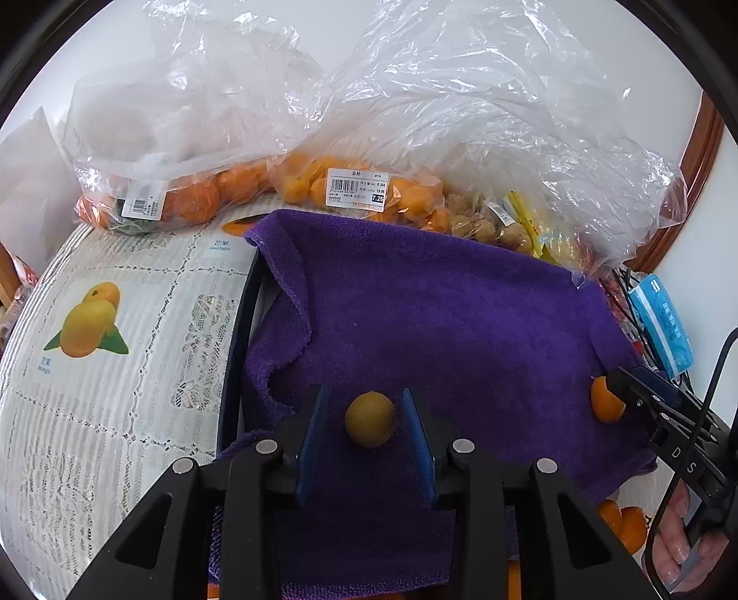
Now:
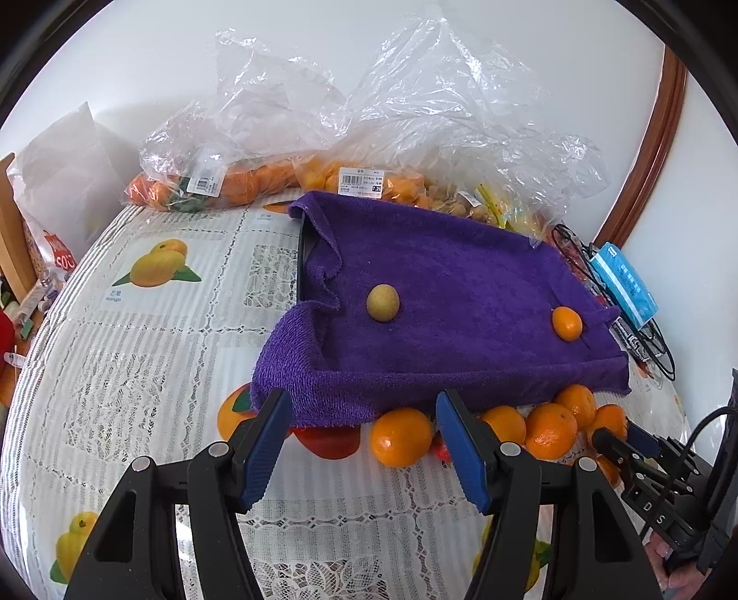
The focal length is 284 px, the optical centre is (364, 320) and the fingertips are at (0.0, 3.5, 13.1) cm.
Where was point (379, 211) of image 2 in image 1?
[376, 239]
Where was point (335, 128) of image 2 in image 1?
[305, 115]
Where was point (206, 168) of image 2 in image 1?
[144, 184]
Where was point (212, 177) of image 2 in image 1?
[151, 195]
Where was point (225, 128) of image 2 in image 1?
[166, 127]
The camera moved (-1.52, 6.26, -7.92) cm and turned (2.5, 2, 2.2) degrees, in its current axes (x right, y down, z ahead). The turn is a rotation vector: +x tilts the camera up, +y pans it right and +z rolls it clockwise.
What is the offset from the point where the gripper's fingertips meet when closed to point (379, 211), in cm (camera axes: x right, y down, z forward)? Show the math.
In image 1: (376, 239)
Lens distortion: too large to triangulate
Estimated depth: about 27.8 cm
Right of the camera: about 1.5 cm
Down from the camera: about -11.2 cm
From the fingertips = (right, down, depth) - fingertips = (1.5, -11.2, 27.8) - (0.0, 3.5, 13.1) = (1.5, -14.7, 14.7) cm
Is that point where the fingertips would close? no
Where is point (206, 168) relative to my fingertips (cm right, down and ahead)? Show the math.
In image 1: (144, 184)
Lens distortion: too large to triangulate
Estimated depth: about 22.3 cm
Right of the camera: about -16.0 cm
Down from the camera: about -15.3 cm
From the fingertips = (right, down, depth) - fingertips = (-16.0, -15.3, 22.3) - (0.0, 3.5, 13.1) = (-16.0, -18.8, 9.2) cm
Is that point where the fingertips would close? no
